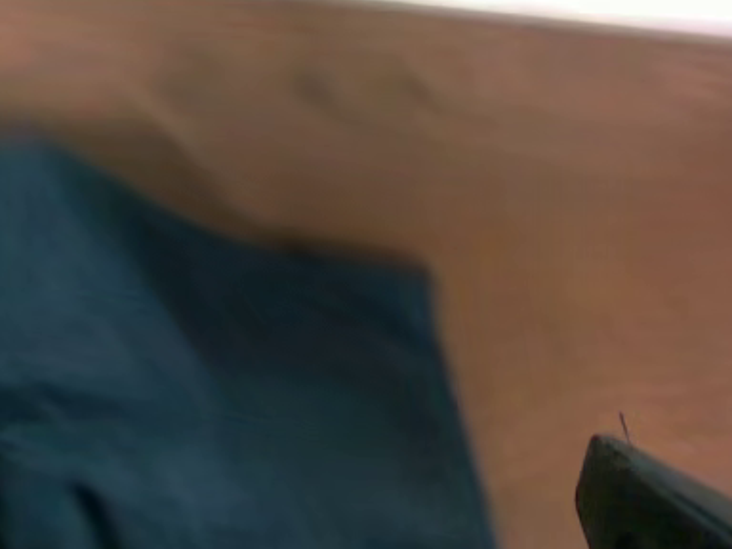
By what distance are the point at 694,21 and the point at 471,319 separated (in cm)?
33.1

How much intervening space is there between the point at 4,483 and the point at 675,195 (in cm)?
48.3

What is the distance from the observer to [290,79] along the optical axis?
0.42m

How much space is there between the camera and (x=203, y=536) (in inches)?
12.75

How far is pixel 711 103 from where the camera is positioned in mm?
528

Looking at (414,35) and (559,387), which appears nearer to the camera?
(559,387)

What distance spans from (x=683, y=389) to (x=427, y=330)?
17.9 centimetres

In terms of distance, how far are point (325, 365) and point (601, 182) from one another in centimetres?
24.8

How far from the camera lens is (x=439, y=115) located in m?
0.45

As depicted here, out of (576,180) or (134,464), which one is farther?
(576,180)

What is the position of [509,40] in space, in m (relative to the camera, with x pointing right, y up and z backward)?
(0.107, 0.177, -0.486)

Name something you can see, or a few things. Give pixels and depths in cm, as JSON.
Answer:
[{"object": "navy-blue garment", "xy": [46, 351], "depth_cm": 32.2}, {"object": "table", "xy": [620, 208], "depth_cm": 47.1}]

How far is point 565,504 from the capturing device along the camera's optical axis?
0.39 metres

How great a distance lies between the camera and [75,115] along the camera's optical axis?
0.36m

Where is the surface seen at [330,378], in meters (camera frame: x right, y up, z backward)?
(-0.022, -0.062, -0.370)

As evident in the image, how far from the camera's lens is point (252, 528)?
333mm

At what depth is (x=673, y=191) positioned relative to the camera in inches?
19.31
